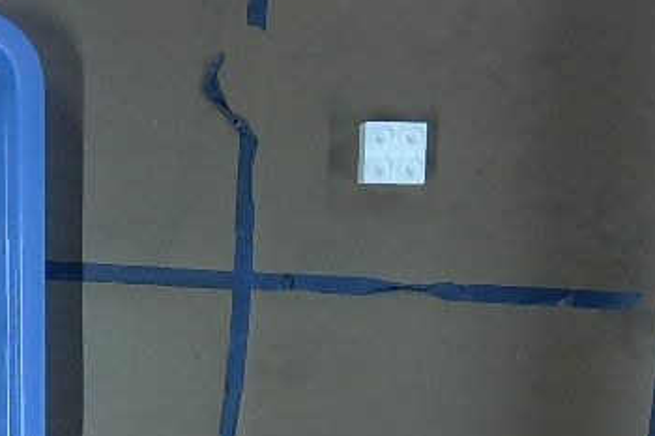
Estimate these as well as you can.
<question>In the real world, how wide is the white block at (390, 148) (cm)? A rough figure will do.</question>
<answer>In reality, the white block at (390, 148) is 3 cm wide.</answer>
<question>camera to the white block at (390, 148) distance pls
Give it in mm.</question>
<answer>The z-distance from the camera to the white block at (390, 148) is 448 mm.</answer>
